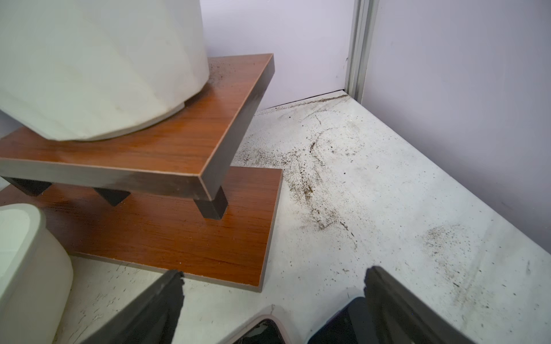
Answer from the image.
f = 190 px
depth reading for the white pot at (89, 59)	3.0 inches
depth to the point at (279, 207)	10.4 inches
camera depth of the point at (174, 129)	4.2 inches
distance camera to the point at (115, 295)	8.2 inches
the point at (272, 123) camera range	16.5 inches
farther from lens, the point at (146, 146) or the point at (477, 45)	the point at (477, 45)
the point at (115, 295) distance from the white pot at (89, 59)	9.2 inches
the point at (166, 157) z distance from camera	3.5 inches
